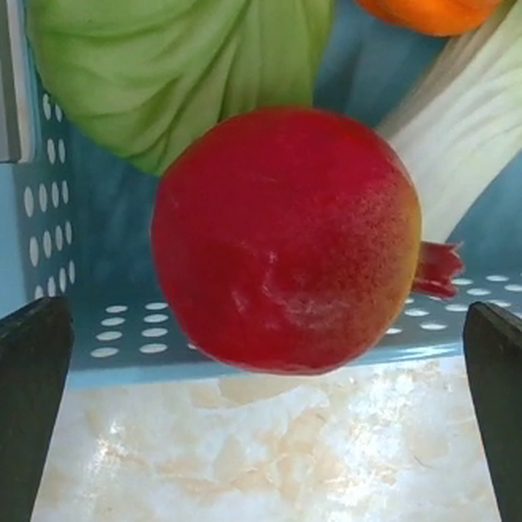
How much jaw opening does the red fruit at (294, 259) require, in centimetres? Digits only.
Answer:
6.8
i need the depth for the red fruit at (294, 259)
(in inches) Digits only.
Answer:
6.2
